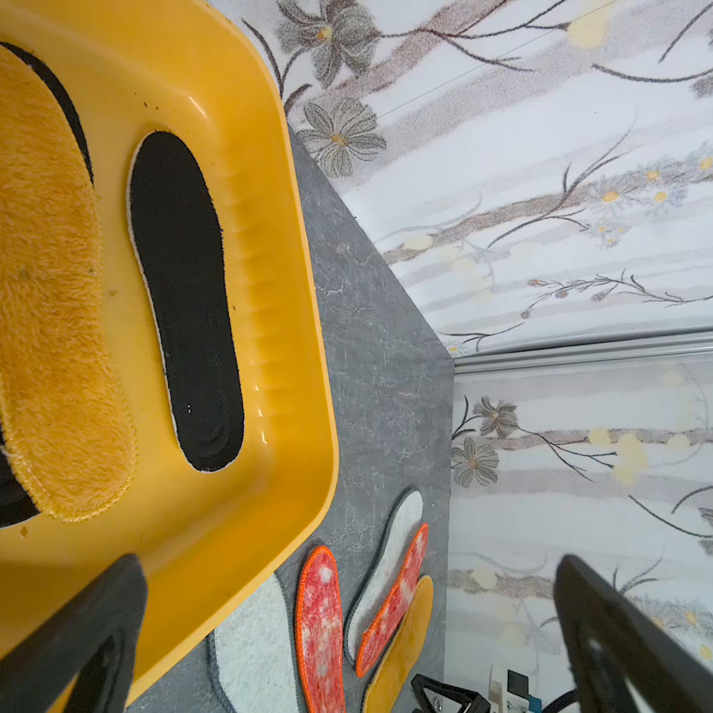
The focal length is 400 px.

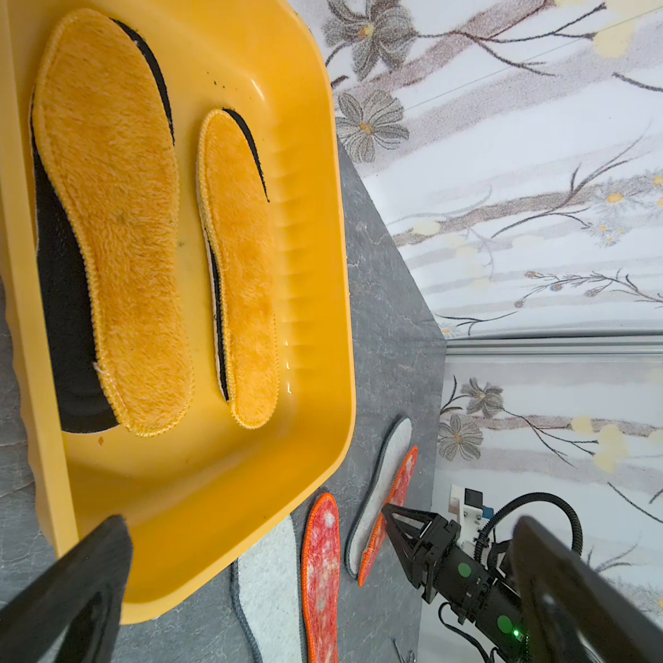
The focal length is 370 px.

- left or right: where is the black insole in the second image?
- Left
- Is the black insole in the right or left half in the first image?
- Left
